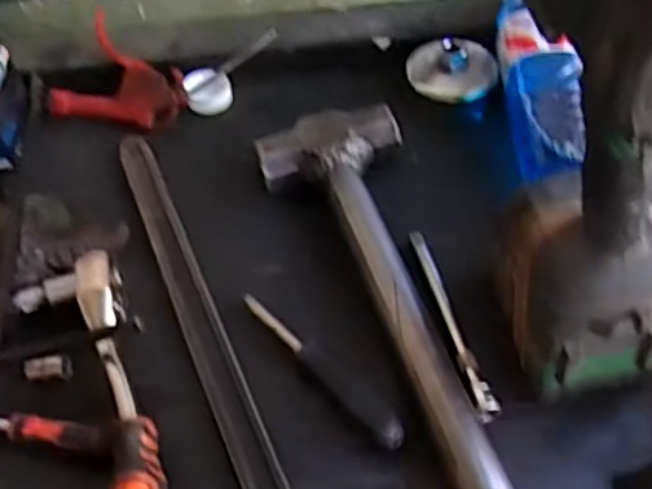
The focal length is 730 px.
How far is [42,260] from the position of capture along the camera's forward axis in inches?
20.76

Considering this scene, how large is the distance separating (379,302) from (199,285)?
5.25 inches

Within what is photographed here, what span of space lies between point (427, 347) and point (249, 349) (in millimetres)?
120

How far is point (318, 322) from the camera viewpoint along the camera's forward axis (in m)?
0.501

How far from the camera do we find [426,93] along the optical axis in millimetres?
609

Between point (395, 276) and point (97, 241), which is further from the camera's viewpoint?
point (97, 241)

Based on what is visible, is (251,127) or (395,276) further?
(251,127)

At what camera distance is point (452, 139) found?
598 mm

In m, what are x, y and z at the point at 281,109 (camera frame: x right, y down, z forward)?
(-0.039, -0.119, 0.647)

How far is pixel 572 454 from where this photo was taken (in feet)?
1.388

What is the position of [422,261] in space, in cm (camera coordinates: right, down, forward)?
(6.7, 1.2, 50.5)

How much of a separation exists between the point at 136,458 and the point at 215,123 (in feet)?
1.057

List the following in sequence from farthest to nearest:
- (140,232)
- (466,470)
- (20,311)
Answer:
(140,232), (20,311), (466,470)

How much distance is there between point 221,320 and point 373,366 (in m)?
0.108

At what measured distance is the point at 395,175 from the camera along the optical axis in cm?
58.6

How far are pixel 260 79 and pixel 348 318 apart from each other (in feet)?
0.830

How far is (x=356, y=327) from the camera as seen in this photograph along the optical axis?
49.9 centimetres

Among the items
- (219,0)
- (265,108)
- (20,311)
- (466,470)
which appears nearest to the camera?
(466,470)

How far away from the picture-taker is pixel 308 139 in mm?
551

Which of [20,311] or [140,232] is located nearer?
[20,311]

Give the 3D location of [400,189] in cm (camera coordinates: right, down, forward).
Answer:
(5.9, -4.3, 57.8)

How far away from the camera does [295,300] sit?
515 millimetres

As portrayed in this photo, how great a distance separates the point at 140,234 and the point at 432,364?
24.6cm
